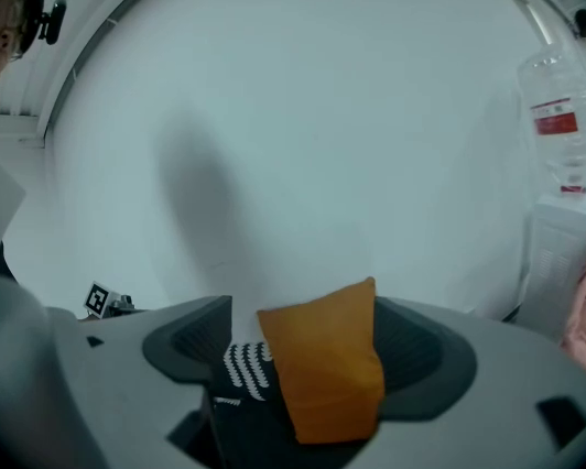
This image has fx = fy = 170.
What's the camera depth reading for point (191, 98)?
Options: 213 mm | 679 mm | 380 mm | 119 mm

380 mm

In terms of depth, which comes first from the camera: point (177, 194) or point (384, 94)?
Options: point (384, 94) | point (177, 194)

point (384, 94)

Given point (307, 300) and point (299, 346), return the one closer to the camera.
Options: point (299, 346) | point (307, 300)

point (299, 346)

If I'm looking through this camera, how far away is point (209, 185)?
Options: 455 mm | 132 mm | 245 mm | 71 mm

455 mm

